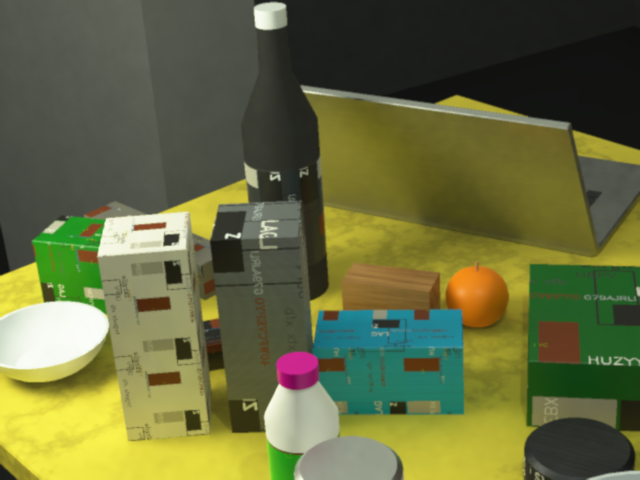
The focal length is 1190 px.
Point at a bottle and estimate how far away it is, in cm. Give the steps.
Pixel: (297, 414)
Endpoints: (297, 352), (304, 452)
Apparent size = √((304 − 297)² + (452 − 352)²) = 100 px
Actual size ≈ 7.2 cm
Depth = focal length × actual size / apparent size = 1190 × 7.2 / 100 = 85.7 cm
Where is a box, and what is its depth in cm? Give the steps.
Pixel: (156, 325)
Endpoints: (141, 216), (168, 437)
Apparent size = √((168 − 141)² + (437 − 216)²) = 223 px
Actual size ≈ 19.3 cm
Depth = focal length × actual size / apparent size = 1190 × 19.3 / 223 = 103.0 cm
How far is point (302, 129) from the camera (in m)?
1.147
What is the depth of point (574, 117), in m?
3.883
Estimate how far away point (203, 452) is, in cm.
101.1
